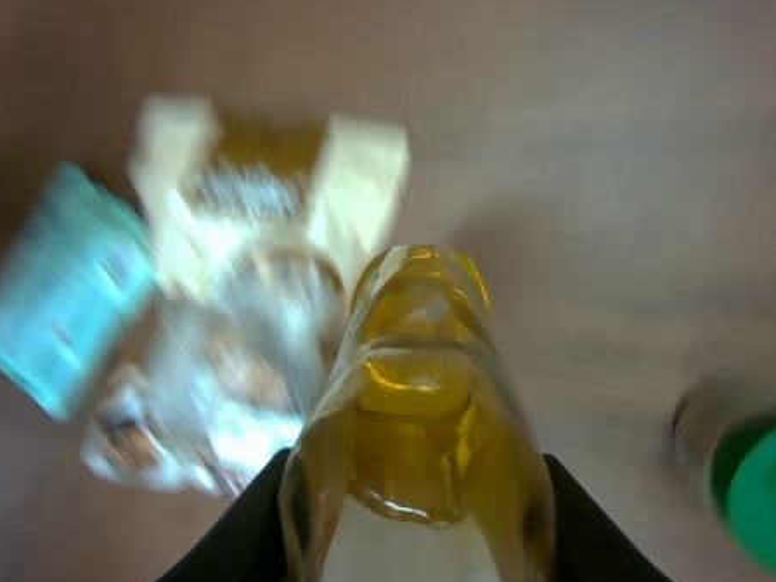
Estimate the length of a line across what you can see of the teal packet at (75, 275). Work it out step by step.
True size ≈ 12.7 cm
Edges: (9, 376), (124, 202)
Size in the image = sqrt((124 - 9)^2 + (376 - 202)^2) = 209 px
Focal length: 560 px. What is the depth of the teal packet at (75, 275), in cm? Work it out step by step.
Distance from the camera = focal length * true size / size in the image = 560 * 12.7 / 209 = 34.0 cm
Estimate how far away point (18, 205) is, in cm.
36.0
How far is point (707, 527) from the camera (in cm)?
30.6
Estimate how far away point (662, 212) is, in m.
0.30
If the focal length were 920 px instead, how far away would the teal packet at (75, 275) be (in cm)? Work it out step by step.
Distance from the camera = focal length * true size / size in the image = 920 * 12.7 / 209 = 55.9 cm
